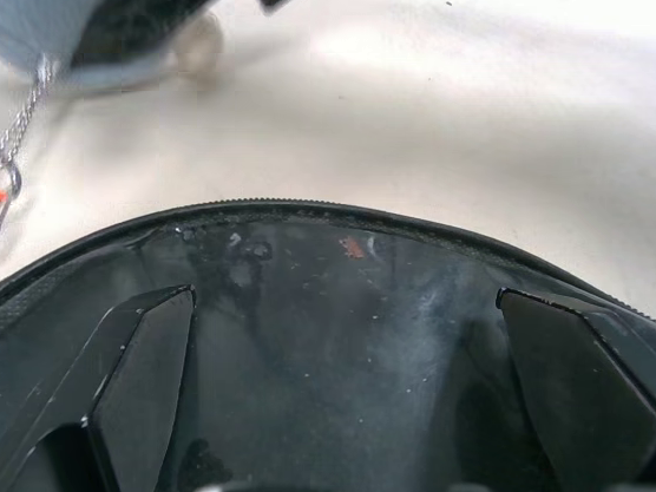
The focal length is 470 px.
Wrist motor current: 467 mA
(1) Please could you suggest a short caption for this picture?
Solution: Gripper over a scuffed black surface
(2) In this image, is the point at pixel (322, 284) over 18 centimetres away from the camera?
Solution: no
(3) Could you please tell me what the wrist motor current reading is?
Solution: 467 mA
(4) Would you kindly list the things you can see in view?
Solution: There are two dark gripper fingers, a scuffed black surface with a curved ridged edge, a pale surface, a thin metal chain and a blurry blue-grey and black object.
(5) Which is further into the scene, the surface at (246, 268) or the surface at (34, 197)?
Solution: the surface at (34, 197)
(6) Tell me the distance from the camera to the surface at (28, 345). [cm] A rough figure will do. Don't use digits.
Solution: ten centimetres
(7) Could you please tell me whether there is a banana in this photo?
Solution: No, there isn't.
